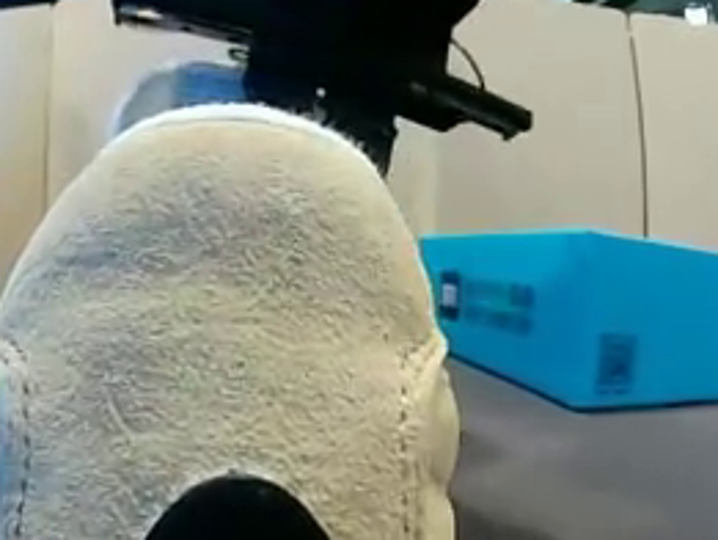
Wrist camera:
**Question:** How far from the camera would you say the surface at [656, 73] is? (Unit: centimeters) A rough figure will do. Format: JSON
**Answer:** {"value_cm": 190}

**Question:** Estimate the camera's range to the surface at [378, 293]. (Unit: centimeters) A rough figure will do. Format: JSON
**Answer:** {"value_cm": 8}

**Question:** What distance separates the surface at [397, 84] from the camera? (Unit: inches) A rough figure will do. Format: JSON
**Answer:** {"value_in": 7}

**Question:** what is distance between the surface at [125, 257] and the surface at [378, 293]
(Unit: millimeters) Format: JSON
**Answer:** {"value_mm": 36}

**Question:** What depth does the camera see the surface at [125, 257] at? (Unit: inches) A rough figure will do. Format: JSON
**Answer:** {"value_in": 3}

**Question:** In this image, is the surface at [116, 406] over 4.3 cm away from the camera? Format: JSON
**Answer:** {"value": true}

